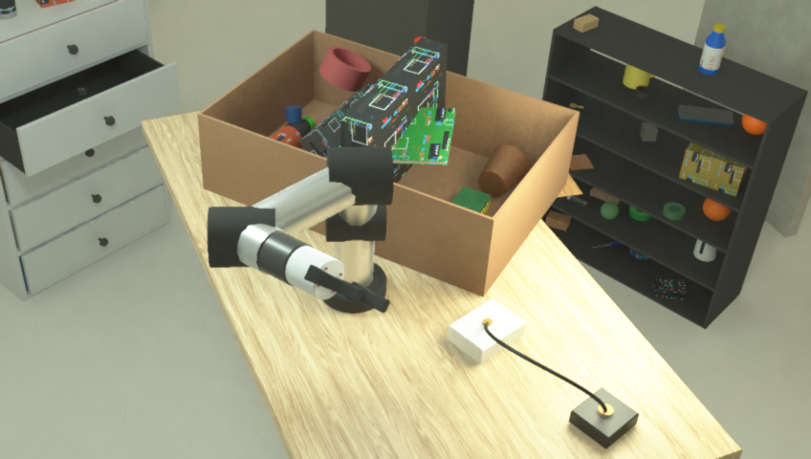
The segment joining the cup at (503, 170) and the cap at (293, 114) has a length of 0.45 m.
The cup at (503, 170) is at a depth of 2.01 m.
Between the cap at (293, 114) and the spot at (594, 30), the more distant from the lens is the spot at (594, 30).
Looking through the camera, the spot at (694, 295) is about 3.27 m away.
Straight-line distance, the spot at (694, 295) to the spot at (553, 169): 1.48 m.
